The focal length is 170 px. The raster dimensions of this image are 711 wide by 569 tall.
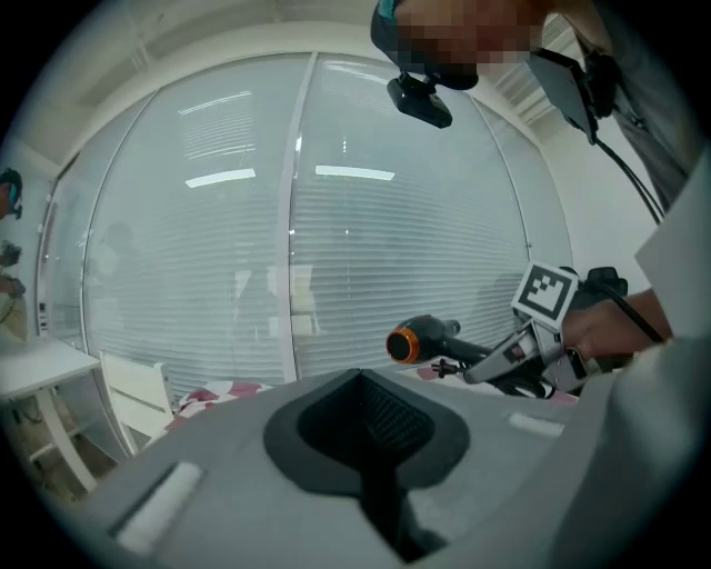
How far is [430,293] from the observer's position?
502 mm

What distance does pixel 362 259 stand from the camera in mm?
459

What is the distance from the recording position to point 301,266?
0.42m

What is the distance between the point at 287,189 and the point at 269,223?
0.367 feet

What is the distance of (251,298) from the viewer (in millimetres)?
387

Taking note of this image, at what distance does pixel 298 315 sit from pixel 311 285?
0.09 m

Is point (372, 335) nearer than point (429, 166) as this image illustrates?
Yes

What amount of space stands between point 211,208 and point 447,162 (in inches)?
33.70

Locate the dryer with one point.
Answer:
[428,340]

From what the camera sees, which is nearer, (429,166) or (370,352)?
(370,352)

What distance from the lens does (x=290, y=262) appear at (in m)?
0.41

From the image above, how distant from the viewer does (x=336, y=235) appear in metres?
0.44

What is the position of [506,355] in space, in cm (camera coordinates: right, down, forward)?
(18.3, 8.6, 15.5)

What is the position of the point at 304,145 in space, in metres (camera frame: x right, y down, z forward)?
(-0.164, -0.450, 0.430)

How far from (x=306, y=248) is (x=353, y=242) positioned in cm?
13.1

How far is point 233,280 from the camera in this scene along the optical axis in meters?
0.38

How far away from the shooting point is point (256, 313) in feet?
1.27

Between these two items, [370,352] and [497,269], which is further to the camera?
[497,269]
